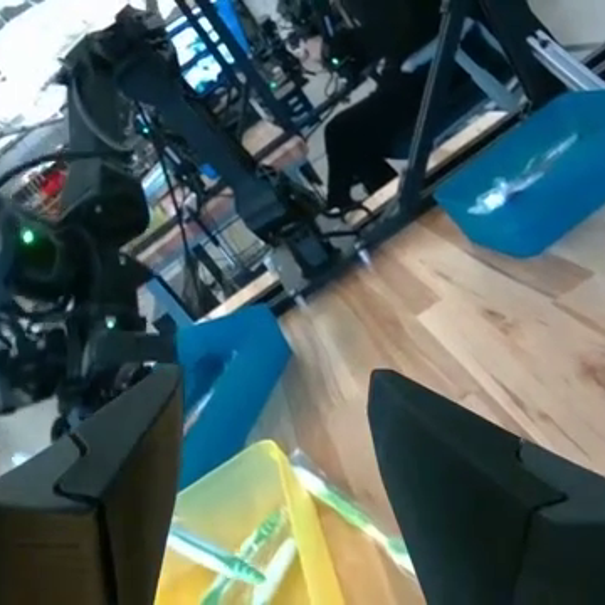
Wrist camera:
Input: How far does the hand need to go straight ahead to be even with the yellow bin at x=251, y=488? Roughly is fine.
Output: approximately 287 millimetres
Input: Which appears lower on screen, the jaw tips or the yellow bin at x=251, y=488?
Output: the yellow bin at x=251, y=488
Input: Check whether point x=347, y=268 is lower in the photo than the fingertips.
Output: no
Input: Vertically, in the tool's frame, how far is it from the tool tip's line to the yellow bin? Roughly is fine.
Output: down by 248 millimetres
